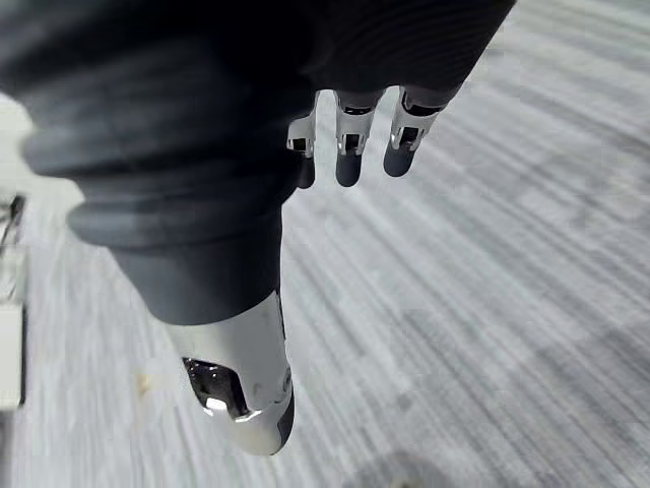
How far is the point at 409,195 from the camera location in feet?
2.110

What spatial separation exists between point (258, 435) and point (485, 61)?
74.9cm

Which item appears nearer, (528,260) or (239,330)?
(239,330)

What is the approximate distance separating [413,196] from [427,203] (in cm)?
3.4

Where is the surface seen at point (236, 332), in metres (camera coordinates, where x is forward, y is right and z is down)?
(0.060, -0.016, 0.015)

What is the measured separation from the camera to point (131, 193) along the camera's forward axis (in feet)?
0.157

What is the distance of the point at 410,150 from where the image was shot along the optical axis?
170 millimetres

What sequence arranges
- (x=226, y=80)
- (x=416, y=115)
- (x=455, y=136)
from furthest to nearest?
1. (x=455, y=136)
2. (x=416, y=115)
3. (x=226, y=80)

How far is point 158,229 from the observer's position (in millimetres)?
49

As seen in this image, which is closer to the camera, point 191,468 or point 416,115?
point 416,115

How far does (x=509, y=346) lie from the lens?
0.489 metres

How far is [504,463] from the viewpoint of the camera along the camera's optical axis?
18.28 inches

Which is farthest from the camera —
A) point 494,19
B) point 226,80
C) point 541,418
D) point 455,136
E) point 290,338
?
point 290,338

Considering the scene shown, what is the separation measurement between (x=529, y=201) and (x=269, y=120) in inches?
23.04

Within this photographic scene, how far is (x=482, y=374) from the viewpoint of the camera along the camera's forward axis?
0.504 m

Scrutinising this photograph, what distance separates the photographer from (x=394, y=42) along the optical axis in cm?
6.4

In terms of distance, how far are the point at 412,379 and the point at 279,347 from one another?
0.571 metres

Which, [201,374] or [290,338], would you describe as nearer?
[201,374]

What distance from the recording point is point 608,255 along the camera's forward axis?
1.430 ft

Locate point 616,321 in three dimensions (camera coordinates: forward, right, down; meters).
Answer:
(0.417, 0.412, 0.092)

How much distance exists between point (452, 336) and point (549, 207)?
260mm

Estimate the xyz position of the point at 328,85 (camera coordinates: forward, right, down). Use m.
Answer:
(0.069, 0.003, -0.038)

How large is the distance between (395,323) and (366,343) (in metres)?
0.079
